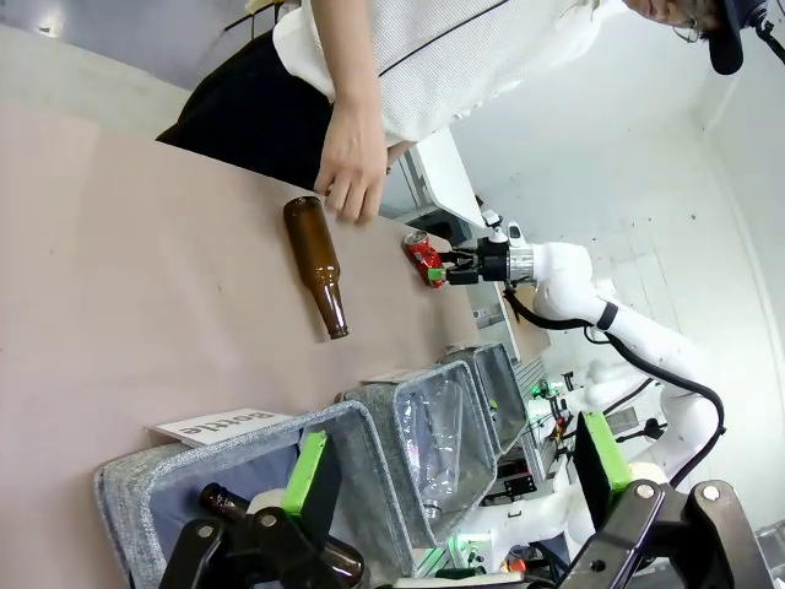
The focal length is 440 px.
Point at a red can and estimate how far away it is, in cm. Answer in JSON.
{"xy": [421, 252], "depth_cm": 90.1}
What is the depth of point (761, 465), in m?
2.515
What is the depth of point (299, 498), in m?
0.104
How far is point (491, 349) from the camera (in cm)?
108.2
